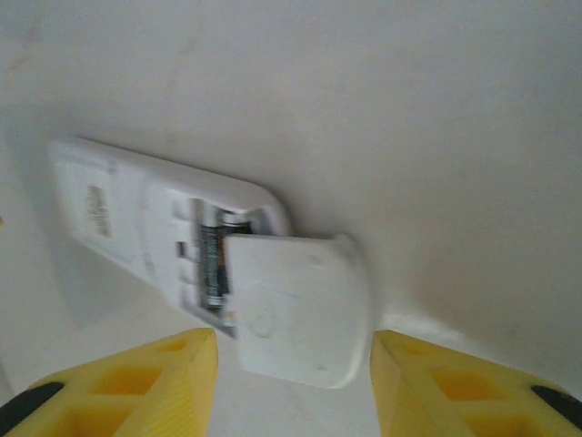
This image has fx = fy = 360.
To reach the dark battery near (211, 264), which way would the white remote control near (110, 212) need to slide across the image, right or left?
right
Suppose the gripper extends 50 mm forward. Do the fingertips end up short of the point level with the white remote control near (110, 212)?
yes
